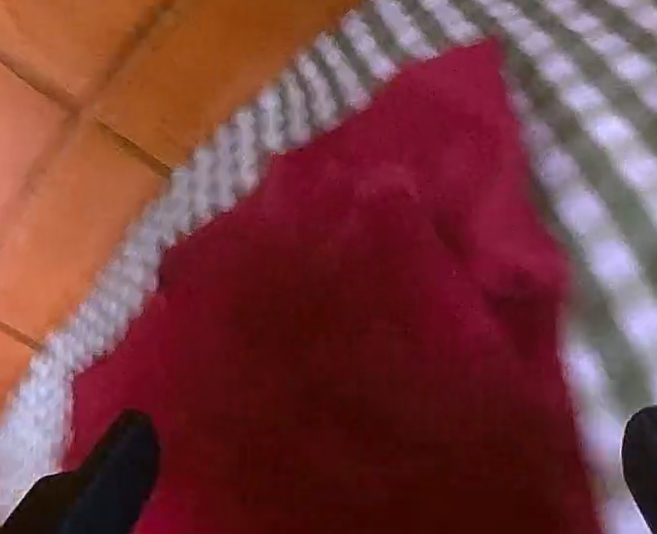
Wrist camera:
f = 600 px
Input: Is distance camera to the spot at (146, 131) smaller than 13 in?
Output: Nope
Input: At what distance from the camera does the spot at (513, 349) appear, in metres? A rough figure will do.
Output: The depth is 0.20 m.
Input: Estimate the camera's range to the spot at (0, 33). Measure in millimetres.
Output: It's about 499 mm away.
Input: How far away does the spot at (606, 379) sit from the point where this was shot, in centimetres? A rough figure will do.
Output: Roughly 18 cm from the viewpoint.
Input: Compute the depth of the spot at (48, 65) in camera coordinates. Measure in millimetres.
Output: Around 530 mm.
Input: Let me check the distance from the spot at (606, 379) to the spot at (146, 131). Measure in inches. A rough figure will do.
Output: Looks like 21 in.
